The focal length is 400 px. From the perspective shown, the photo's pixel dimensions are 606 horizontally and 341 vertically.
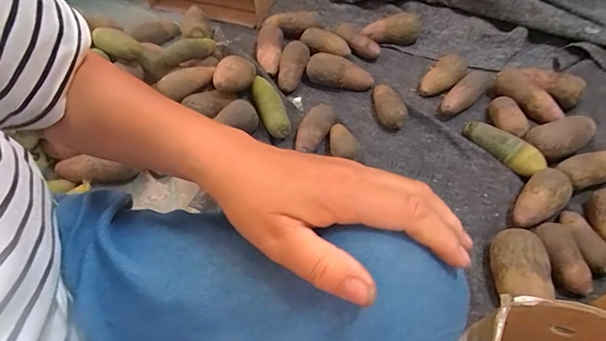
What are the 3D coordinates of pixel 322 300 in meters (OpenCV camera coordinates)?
(0.010, 0.067, 0.204)

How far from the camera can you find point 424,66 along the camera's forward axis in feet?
3.546

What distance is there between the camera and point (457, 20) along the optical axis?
1.223m

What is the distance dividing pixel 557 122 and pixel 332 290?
0.899 metres

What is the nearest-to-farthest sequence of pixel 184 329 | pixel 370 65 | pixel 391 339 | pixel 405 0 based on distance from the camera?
pixel 391 339 → pixel 184 329 → pixel 370 65 → pixel 405 0

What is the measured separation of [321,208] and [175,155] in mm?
107

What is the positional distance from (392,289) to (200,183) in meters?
0.129

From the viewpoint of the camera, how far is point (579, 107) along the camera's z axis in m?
1.009

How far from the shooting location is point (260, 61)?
1032 mm

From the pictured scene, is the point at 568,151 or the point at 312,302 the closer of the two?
the point at 312,302

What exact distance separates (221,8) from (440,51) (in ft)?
2.140

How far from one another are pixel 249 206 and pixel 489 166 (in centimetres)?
79.4

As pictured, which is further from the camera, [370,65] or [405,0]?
[405,0]

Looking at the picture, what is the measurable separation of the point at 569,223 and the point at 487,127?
257mm

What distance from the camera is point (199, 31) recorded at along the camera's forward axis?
41.31 inches

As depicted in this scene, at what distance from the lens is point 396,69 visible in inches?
43.31

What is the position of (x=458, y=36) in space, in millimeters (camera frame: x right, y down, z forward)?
(449, -387, 1154)

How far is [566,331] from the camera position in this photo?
0.353m

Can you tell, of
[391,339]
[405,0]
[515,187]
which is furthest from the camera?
[405,0]

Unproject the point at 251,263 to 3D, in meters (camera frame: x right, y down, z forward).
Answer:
(-0.029, 0.053, 0.228)

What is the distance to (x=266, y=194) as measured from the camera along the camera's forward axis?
0.209 meters

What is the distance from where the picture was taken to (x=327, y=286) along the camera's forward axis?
19.3 centimetres
